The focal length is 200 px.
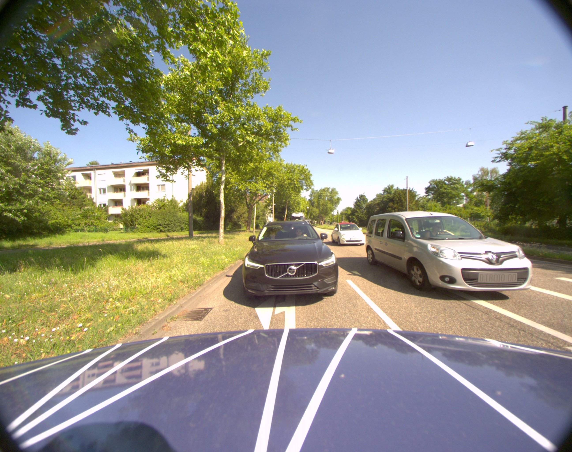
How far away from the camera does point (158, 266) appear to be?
6.61 meters

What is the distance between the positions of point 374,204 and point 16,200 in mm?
58824

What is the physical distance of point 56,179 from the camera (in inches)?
613

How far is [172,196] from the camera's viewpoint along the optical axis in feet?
104

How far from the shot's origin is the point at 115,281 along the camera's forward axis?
17.6 feet

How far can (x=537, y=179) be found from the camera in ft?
51.2

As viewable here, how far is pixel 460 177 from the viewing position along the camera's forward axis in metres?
48.9

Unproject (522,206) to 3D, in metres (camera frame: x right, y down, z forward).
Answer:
(17.89, -1.62, 15.23)

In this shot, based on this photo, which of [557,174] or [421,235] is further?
[557,174]

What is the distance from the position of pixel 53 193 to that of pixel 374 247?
2205 centimetres

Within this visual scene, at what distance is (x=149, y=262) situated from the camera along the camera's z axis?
7.65 meters

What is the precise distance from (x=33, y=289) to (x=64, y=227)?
22.5 m

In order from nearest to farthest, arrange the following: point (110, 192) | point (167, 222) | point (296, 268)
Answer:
1. point (296, 268)
2. point (167, 222)
3. point (110, 192)

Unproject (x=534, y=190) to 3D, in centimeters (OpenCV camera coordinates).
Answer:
(1871, -285, 1518)

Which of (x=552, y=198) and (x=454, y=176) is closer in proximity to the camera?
(x=552, y=198)

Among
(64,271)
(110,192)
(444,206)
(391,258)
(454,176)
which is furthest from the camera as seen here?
(454,176)

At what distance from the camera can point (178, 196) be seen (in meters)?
36.8

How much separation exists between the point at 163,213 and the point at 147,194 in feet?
41.7

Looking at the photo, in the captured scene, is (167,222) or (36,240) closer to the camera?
(36,240)

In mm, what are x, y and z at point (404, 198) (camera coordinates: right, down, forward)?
(25581, -6371, 43794)

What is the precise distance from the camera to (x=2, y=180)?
566 inches

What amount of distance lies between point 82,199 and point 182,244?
35187 mm

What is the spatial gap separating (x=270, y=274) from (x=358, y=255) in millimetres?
7331
